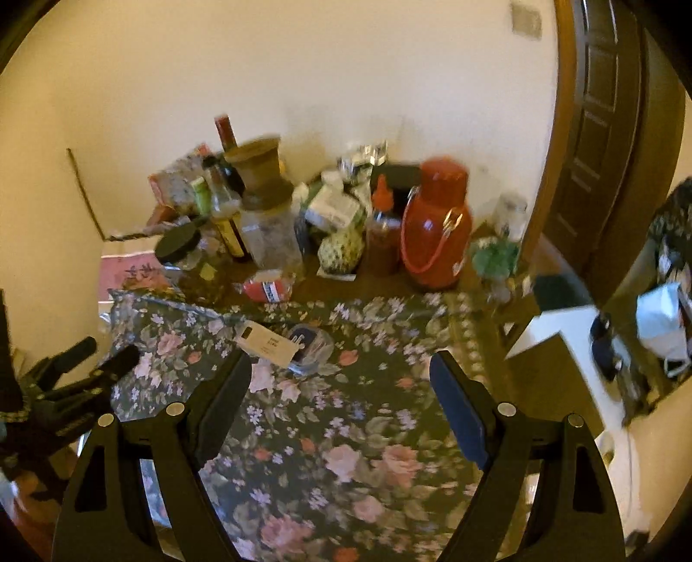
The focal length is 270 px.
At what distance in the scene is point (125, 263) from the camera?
0.476 meters

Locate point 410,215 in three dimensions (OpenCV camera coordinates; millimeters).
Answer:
(105, -103, 368)

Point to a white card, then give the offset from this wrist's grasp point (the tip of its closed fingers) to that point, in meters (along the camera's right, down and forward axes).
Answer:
[269,345], offset (-0.097, 0.045, 0.226)

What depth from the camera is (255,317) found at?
40.6cm

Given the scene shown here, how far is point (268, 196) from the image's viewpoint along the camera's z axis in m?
0.379

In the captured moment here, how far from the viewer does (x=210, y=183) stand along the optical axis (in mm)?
416

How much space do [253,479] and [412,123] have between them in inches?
28.87

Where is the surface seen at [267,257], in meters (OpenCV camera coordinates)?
(-0.123, -0.049, 0.450)

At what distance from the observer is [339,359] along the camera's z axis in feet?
1.184

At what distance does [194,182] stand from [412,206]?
47.5 cm

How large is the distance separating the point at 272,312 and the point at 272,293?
0.030 meters

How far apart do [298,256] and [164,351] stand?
308mm

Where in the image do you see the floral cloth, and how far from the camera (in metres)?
(346,432), 0.292 metres

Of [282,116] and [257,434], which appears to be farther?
[282,116]

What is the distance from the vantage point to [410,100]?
47.7cm

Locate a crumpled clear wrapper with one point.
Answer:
[309,348]

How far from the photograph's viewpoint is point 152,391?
0.353 meters

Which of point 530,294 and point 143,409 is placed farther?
point 530,294

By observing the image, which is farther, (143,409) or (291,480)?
(143,409)

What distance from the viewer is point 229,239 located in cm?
48.2
